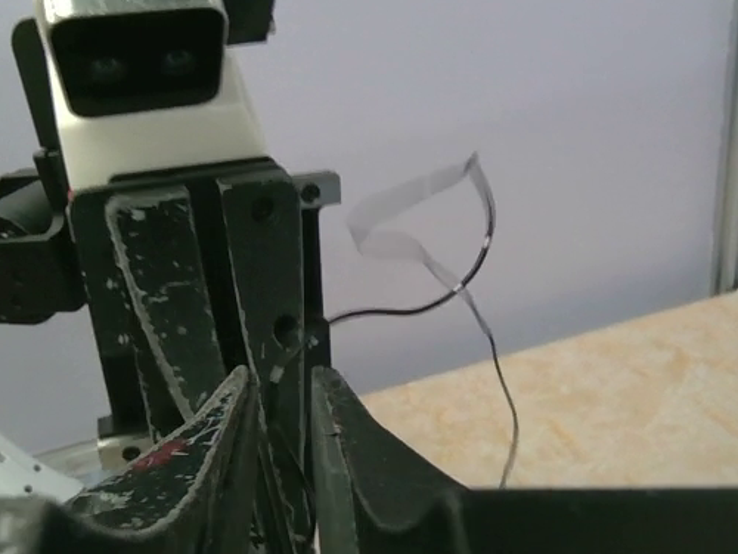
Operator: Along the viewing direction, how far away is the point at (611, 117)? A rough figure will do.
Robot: 759 millimetres
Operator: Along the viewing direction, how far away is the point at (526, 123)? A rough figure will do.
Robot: 733 millimetres
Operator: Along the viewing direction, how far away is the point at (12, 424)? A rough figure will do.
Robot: 709 millimetres
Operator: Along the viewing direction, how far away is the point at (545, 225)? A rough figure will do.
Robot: 789 millimetres
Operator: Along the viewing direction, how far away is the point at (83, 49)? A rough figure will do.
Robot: 147 millimetres
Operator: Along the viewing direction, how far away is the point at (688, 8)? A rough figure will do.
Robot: 734 millimetres
